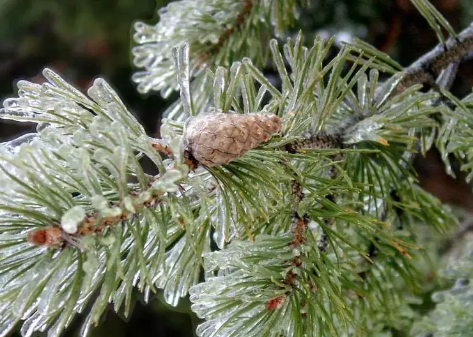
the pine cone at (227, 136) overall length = 4.6 cm
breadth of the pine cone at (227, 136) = 2.2 cm
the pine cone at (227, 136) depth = 36.1 cm
